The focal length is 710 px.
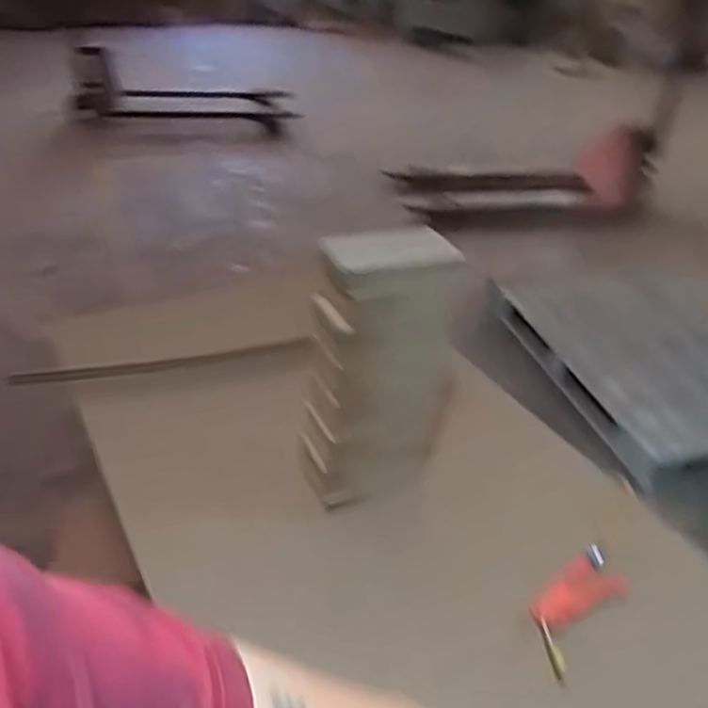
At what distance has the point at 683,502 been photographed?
6.895 feet

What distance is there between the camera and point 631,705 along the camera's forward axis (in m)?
1.089

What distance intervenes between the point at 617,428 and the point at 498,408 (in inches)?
57.05

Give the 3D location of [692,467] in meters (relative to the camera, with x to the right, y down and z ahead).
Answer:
(1.047, 0.351, 2.198)

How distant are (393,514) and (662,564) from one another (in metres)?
0.420

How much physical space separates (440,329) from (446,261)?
10.4 cm

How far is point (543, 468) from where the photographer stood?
3.516 ft

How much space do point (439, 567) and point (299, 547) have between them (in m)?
0.214

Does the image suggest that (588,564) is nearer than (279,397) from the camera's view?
Yes

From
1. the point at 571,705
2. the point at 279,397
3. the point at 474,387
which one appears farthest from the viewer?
the point at 279,397

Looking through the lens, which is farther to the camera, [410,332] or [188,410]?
[188,410]

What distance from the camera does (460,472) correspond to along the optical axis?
1047 millimetres

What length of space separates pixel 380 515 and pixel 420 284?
0.371 metres

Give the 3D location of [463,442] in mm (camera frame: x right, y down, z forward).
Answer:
(160, 130, 1035)

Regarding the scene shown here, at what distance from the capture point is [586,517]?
3.585 ft

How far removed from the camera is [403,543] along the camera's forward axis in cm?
106.1

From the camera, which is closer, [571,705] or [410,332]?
[410,332]

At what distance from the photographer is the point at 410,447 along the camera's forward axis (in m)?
1.042

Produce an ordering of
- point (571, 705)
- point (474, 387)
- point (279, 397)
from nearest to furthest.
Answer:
point (474, 387) < point (571, 705) < point (279, 397)

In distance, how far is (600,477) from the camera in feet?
3.561

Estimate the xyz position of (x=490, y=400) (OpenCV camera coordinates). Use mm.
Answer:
(196, 67, 1018)

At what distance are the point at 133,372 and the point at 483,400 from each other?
0.723 metres

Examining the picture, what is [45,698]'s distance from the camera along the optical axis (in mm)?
204
